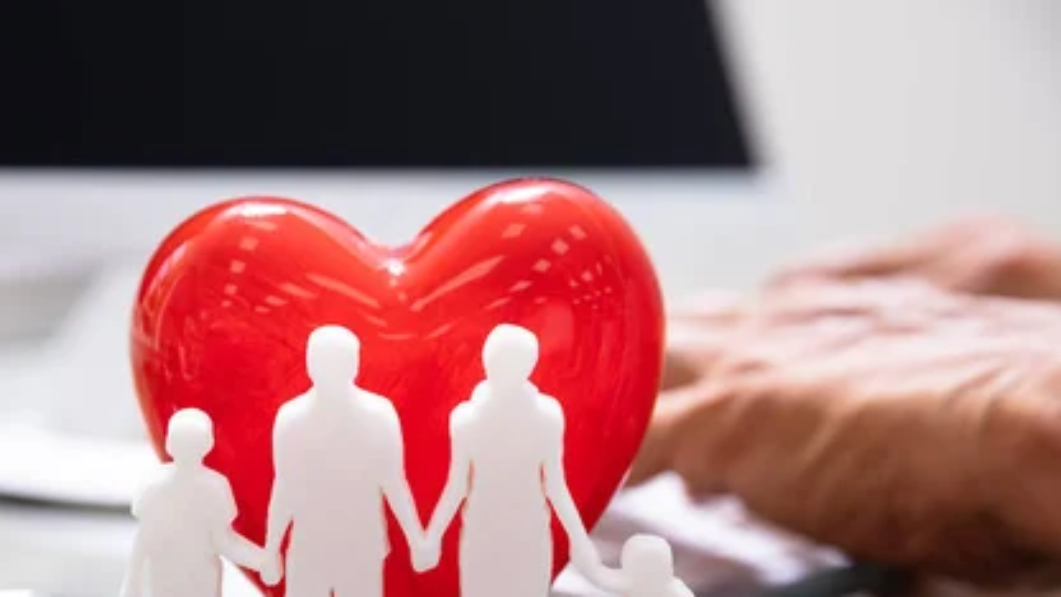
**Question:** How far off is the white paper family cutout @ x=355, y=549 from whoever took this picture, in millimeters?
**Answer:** 487 mm.

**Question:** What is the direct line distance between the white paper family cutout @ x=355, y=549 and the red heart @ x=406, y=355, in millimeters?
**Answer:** 46 mm.

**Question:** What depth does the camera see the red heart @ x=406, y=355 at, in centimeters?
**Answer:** 51.5 cm.

